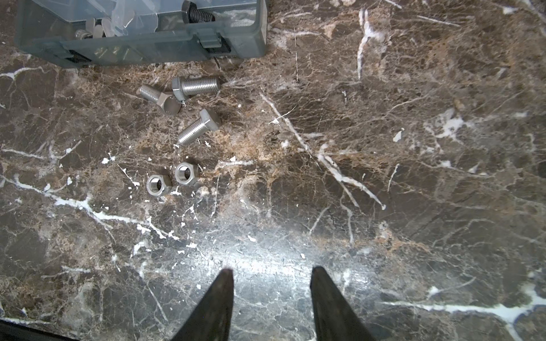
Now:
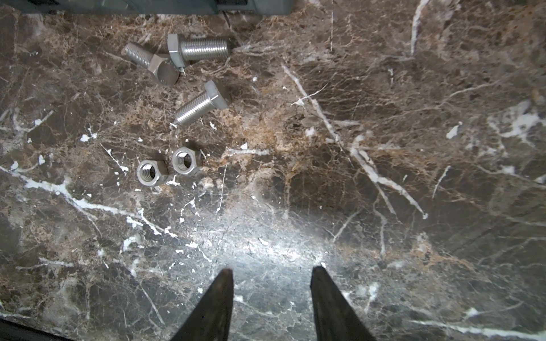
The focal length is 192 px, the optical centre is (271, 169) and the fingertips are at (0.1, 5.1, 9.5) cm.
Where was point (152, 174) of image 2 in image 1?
[158, 186]
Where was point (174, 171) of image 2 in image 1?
[176, 182]
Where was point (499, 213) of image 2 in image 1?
[444, 201]
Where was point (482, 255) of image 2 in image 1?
[435, 238]
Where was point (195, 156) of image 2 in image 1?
[194, 169]
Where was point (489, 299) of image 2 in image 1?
[446, 277]
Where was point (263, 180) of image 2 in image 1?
[249, 185]
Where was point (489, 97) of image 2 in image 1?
[422, 108]
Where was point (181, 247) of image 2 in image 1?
[182, 248]
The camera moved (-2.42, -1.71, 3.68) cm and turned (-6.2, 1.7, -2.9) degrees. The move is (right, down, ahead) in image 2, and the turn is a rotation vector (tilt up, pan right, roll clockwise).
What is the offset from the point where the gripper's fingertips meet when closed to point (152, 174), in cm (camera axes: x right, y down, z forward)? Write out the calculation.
Match in image 1: (158, 186)
Lens distortion: small
Without the rotation = (158, 186) rotated by (6.2, -1.7, 2.9) degrees = (150, 159)
Shift in y = 159 - 174 = -15 px
Pixels from centre = 159 - 169 = -10 px
Depth = (focal length × move down - pixels from centre × move ahead) / shift = (192 × (-1.71) - (-10) × 3.68) / (-15) = (-328.32 - (-36.8)) / (-15) = -291.52 / (-15) = 19.4 cm
Right of the camera = (x - centre x) × depth / focal length = (152 - 271) × 19.4 / 192 = -12.0 cm
Down from the camera = (y - centre y) × depth / focal length = (174 - 169) × 19.4 / 192 = 0.5 cm
Offset = (right, down, depth) - fingertips = (-12.0, 0.5, 19.4) - (0.1, 5.1, 9.5) = (-12.1, -4.6, 9.9) cm
Between the fingers? no
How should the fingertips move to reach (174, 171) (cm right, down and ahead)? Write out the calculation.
Match in image 1: (176, 182)
Lens distortion: small
Without the rotation = (176, 182) rotated by (6.2, -1.7, 2.9) degrees = (169, 156)
Shift in y = 156 - 171 = -15 px
Pixels from centre = 156 - 169 = -13 px
Depth = (focal length × move down - pixels from centre × move ahead) / shift = (192 × (-1.71) - (-13) × 3.68) / (-15) = (-328.32 - (-47.84)) / (-15) = -280.48 / (-15) = 18.7 cm
Right of the camera = (x - centre x) × depth / focal length = (174 - 271) × 18.7 / 192 = -9.4 cm
Down from the camera = (y - centre y) × depth / focal length = (171 - 169) × 18.7 / 192 = 0.2 cm
Offset = (right, down, depth) - fingertips = (-9.4, 0.2, 18.7) - (0.1, 5.1, 9.5) = (-9.5, -4.9, 9.2) cm
Between the fingers? no
